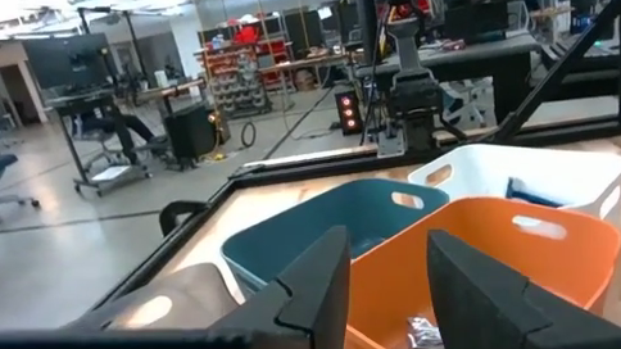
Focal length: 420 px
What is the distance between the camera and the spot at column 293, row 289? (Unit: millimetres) Approx. 72 mm
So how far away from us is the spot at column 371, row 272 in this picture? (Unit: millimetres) Approx. 318 mm
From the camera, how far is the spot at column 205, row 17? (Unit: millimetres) Approx. 4379 mm
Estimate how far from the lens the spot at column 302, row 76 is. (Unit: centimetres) Approx. 433.0 cm
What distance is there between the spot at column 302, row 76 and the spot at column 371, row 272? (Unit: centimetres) Approx. 416.0 cm
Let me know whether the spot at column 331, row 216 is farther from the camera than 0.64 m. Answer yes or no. No
